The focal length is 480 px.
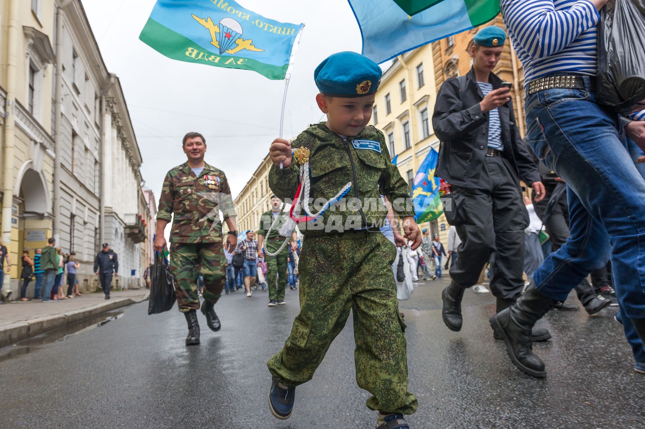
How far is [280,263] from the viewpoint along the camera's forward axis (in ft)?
26.9

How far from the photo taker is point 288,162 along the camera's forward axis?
1.96 metres

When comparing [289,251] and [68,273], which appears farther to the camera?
[68,273]

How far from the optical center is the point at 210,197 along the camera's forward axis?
4.85 meters

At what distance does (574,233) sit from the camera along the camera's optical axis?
2.37m

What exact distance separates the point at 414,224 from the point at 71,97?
20.8 metres

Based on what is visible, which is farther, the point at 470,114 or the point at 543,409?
the point at 470,114

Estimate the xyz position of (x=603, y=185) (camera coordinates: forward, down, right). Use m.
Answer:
(1.94, -0.12, 1.13)

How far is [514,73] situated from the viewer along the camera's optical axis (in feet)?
68.0

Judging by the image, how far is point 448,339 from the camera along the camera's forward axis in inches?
145

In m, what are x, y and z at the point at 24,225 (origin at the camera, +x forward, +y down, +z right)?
(15.34, 0.36, -9.52)

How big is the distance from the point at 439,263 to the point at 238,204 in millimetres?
59013

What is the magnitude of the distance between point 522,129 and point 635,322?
812 inches

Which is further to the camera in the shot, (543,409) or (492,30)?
(492,30)

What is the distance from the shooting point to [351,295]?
1.99 meters

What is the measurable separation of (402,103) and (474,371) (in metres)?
30.4

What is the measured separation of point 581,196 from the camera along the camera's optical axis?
2.06m

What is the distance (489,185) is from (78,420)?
108 inches

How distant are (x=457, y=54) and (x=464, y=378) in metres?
24.7

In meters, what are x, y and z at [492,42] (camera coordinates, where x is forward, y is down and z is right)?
(3.31, -1.18, 1.17)

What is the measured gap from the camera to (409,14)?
303cm

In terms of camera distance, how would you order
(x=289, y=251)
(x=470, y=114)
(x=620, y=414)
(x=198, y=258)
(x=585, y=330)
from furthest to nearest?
(x=289, y=251)
(x=198, y=258)
(x=585, y=330)
(x=470, y=114)
(x=620, y=414)

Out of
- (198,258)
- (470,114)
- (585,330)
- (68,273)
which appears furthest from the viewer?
(68,273)
